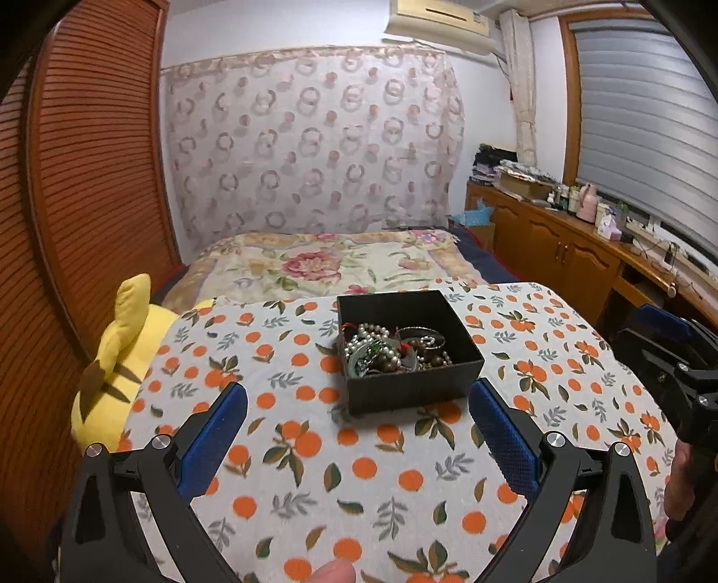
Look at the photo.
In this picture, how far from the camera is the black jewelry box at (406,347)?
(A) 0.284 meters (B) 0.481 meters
(A) 0.284 meters
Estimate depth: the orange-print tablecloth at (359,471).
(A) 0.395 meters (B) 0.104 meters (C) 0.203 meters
(C) 0.203 meters
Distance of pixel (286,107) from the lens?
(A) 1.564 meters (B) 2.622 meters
(A) 1.564 meters
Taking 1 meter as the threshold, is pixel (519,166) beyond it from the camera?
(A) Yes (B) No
(A) Yes
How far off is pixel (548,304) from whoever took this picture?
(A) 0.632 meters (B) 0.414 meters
(B) 0.414 meters
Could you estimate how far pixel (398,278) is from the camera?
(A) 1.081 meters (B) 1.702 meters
(A) 1.081 meters
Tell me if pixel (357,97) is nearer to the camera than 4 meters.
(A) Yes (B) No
(A) Yes
